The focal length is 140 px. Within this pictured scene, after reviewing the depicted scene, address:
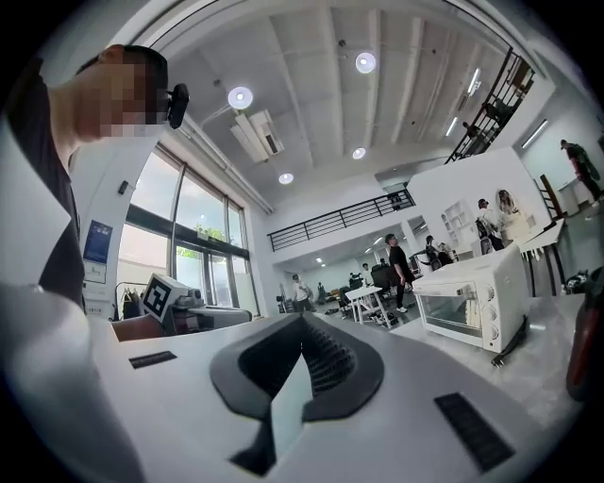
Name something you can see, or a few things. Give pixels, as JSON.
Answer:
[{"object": "toaster oven", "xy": [470, 298]}]

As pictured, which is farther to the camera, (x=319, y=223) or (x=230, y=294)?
(x=319, y=223)

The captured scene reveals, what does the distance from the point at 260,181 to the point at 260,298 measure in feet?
15.380

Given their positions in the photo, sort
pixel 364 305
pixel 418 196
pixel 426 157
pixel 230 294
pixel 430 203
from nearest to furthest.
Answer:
pixel 364 305 → pixel 230 294 → pixel 430 203 → pixel 418 196 → pixel 426 157

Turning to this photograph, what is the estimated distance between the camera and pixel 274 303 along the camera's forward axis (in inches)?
174.23

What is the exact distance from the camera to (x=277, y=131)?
3.984m

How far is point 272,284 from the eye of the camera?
4770 millimetres

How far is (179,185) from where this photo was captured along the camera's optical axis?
2.379 m

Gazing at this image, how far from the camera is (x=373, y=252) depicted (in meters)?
7.002

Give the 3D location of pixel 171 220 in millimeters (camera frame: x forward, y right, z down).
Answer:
(2075, -2472, -424)

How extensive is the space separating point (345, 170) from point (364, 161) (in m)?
1.028

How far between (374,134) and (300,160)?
3.526 meters

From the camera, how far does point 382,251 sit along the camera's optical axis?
710.0 centimetres

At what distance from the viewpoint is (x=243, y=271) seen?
413.8 centimetres

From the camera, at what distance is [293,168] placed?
5.666 m

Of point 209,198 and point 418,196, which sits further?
point 418,196

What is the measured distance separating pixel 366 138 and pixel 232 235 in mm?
6675

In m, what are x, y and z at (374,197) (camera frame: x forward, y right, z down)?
(5.321, 2.880, -1.854)
